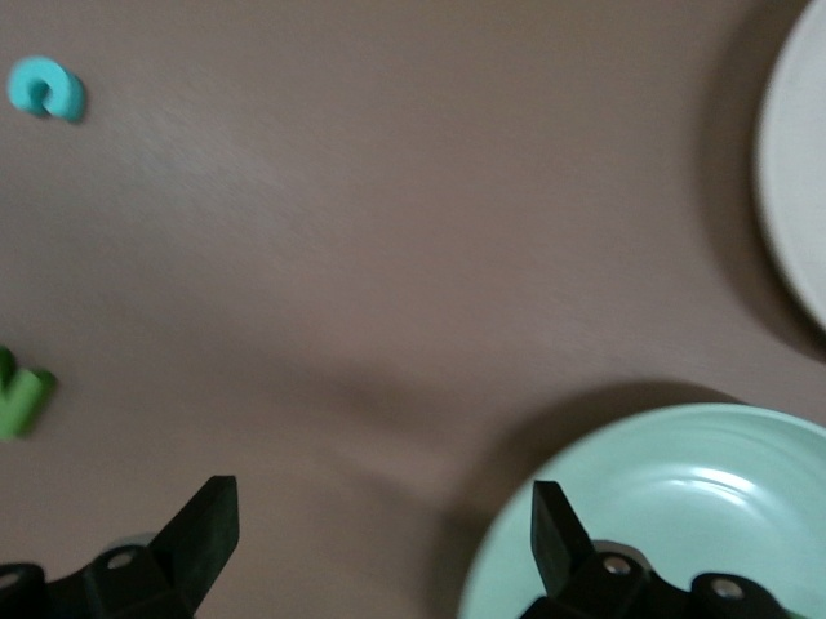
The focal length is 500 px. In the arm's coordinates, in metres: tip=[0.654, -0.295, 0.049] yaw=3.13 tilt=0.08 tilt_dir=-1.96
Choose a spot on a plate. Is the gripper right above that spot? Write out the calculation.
Plate: at (706, 486)
Spot straight below the gripper: (390, 454)
Gap right in the picture: about 0.138 m
Gap up in the picture: about -0.015 m
Picture right, in the arm's axes = (cos(yaw), sin(yaw)) = (cos(3.13), sin(3.13)) = (-1.000, 0.012)
Picture up, in the arm's axes = (-sin(yaw), cos(yaw)) = (-0.012, -1.000)
Move = gap right * picture right + gap up * picture up = 0.138 * (-1.000, 0.012) + (-0.015) * (-0.012, -1.000) = (-0.138, 0.017) m
New position = tip + move = (0.654, -0.295) + (-0.138, 0.017) = (0.516, -0.278) m
Length of the move = sqrt((-0.138)^2 + 0.017^2) = 0.139 m
Lined up (within 0.02 m)? 0.139 >= 0.02, so no
